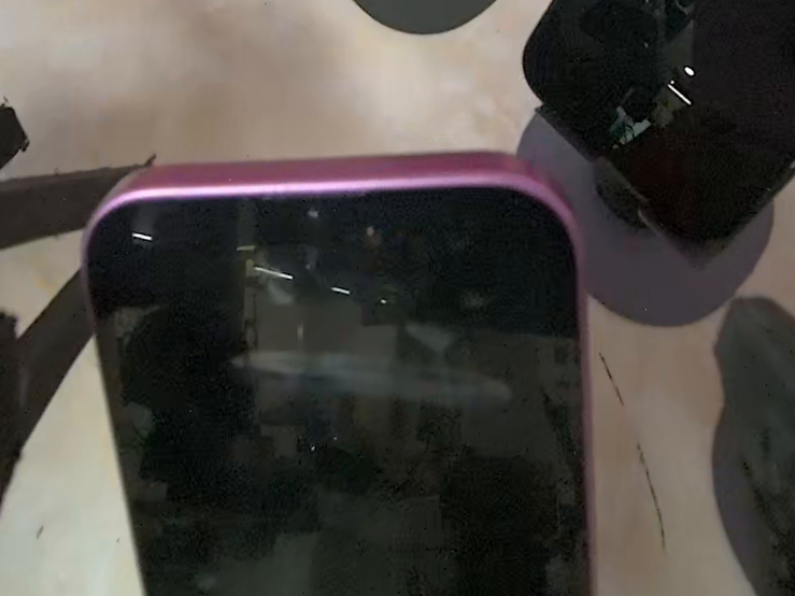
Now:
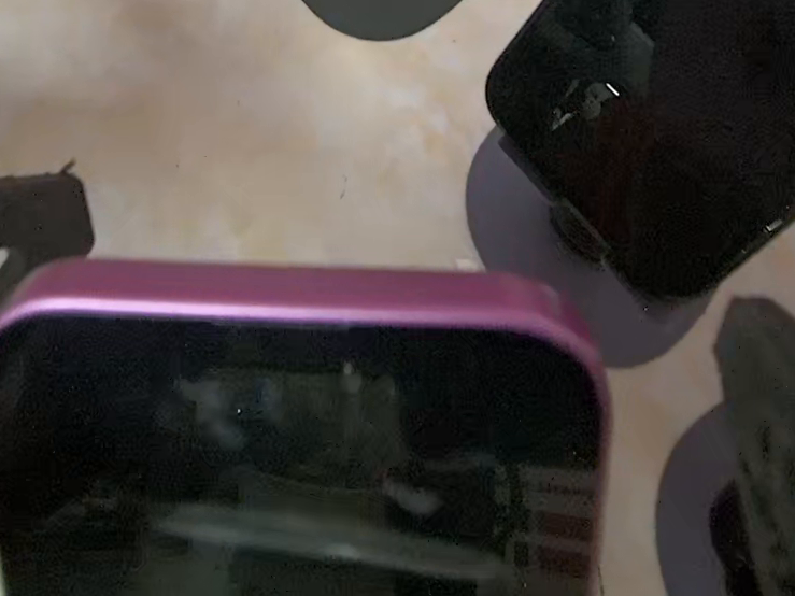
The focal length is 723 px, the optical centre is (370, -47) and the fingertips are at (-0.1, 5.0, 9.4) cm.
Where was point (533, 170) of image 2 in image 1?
[575, 137]
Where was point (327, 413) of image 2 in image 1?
[357, 269]
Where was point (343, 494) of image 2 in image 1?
[375, 334]
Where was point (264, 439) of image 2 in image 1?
[309, 294]
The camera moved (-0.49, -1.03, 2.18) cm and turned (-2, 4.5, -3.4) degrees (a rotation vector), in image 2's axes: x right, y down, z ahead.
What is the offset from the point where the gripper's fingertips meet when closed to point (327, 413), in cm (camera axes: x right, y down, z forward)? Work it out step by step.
Match in image 1: (357, 269)
Lens distortion: small
Corrected for the turn = (357, 269) rotated by (2, -4.5, 3.4) degrees = (283, 238)
Disparity in y = 238 - 413 = -175 px
Pixels from centre = 238 - (-47) = 285 px
Depth = (focal length * move down - pixels from centre * move ahead) / disparity = (723 * (-1.03) - 285 * 2.18) / (-175) = (-744.69 - 621.3) / (-175) = -1365.99 / (-175) = 7.8 cm
Right of the camera: about -0.5 cm
Down from the camera: about 4.7 cm
Offset = (right, down, depth) - fingertips = (-0.5, 4.7, 7.8) - (-0.1, 5.0, 9.4) = (-0.4, -0.3, -1.6) cm
Between the fingers? maybe
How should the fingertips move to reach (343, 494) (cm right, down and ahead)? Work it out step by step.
Match in image 1: (375, 334)
Lens distortion: small
Corrected for the turn = (375, 334) rotated by (2, -4.5, 3.4) degrees = (297, 302)
Disparity in y = 302 - 494 = -192 px
Pixels from centre = 302 - (-47) = 349 px
Depth = (focal length * move down - pixels from centre * move ahead) / disparity = (723 * (-1.03) - 349 * 2.18) / (-192) = (-744.69 - 760.82) / (-192) = -1505.51 / (-192) = 7.8 cm
Right of the camera: about -0.3 cm
Down from the camera: about 5.5 cm
Offset = (right, down, depth) - fingertips = (-0.3, 5.5, 7.8) - (-0.1, 5.0, 9.4) = (-0.2, 0.5, -1.6) cm
Between the fingers? yes
